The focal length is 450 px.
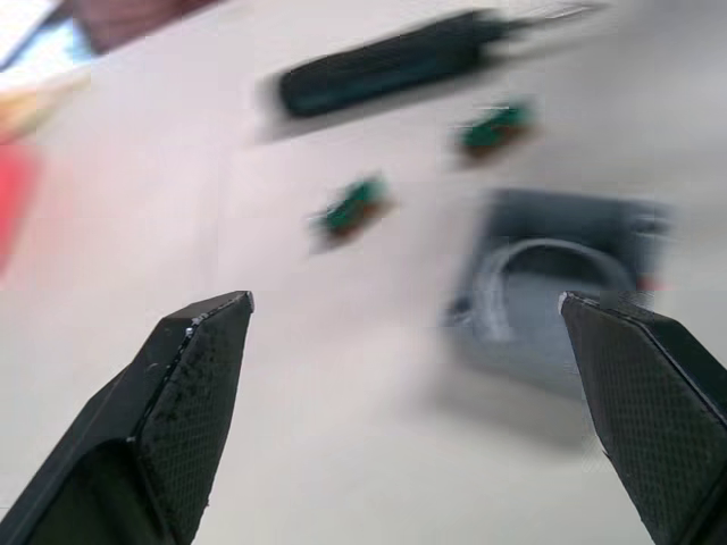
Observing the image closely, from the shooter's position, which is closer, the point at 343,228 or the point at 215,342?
the point at 215,342

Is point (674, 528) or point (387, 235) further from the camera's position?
point (387, 235)

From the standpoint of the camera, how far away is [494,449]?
0.176 metres

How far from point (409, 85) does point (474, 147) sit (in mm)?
80

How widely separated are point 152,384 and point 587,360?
8.1 centimetres

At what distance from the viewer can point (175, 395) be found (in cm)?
6.4

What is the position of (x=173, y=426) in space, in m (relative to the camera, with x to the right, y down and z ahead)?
(-0.027, 0.022, 0.063)

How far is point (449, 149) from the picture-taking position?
287mm

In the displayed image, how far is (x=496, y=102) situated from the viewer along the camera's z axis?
11.67 inches

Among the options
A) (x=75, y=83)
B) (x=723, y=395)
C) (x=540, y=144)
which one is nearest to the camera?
(x=723, y=395)

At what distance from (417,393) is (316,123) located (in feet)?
0.777

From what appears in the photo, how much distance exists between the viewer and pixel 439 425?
197mm

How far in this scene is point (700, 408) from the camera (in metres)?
0.060

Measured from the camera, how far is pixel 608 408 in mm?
82

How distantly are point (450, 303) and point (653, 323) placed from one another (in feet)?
0.486

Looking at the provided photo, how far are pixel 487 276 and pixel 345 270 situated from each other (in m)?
0.085

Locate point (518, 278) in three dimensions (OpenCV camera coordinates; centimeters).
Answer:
(7.3, 0.4, 20.9)

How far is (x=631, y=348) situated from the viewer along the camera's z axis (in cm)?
7.5

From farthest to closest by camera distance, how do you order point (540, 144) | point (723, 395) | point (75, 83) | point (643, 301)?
1. point (75, 83)
2. point (540, 144)
3. point (643, 301)
4. point (723, 395)

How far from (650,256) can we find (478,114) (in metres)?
0.148

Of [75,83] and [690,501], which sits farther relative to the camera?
[75,83]

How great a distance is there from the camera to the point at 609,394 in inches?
3.22

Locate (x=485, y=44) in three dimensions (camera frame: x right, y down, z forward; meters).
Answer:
(0.080, -0.147, 0.289)
